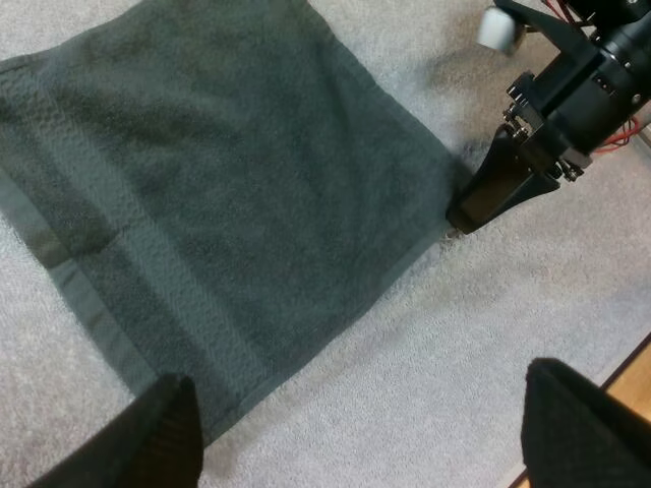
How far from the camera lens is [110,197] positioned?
41.5 cm

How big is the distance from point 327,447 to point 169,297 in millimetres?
140

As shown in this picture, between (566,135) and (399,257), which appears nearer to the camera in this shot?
(566,135)

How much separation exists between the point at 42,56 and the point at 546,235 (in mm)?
396

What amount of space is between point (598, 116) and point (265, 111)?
22.7cm

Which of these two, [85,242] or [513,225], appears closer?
[85,242]

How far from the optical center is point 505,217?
0.490m

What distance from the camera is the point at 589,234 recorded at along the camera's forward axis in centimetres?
50.5

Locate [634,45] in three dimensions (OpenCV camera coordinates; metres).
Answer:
(0.164, -0.117, 0.347)

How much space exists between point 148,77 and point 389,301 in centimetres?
23.8

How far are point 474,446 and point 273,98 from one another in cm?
28.6

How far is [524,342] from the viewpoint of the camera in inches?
17.94

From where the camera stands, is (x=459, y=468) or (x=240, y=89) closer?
(x=459, y=468)

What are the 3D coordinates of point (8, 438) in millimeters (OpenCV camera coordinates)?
(-187, 104, 353)

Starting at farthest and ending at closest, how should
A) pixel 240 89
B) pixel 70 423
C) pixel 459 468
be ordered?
pixel 240 89
pixel 459 468
pixel 70 423

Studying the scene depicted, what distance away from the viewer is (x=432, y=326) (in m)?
0.442

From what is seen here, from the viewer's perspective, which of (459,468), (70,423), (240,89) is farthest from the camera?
(240,89)

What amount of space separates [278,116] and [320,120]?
0.104 ft

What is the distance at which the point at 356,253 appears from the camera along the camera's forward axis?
43.5 centimetres

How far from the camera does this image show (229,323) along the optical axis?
1.333 ft

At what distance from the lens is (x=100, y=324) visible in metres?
0.387

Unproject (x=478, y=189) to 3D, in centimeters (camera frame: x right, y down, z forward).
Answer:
(9.4, -4.4, 41.7)

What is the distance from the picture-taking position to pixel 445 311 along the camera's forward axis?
0.448m
